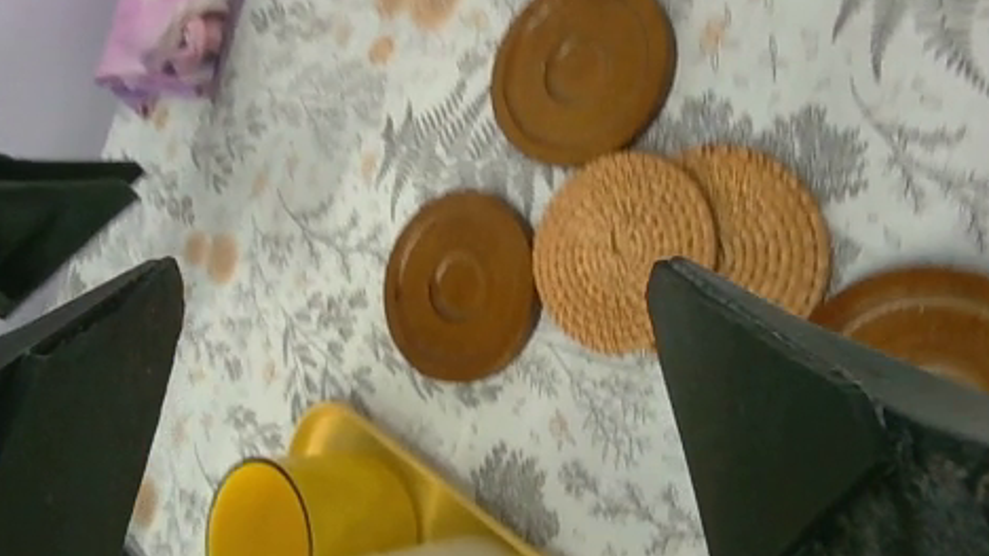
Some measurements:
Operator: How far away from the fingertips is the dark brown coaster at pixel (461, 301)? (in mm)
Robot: Approx. 327 mm
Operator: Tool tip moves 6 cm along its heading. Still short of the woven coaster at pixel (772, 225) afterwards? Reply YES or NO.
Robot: YES
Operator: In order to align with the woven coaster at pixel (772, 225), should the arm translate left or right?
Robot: Right
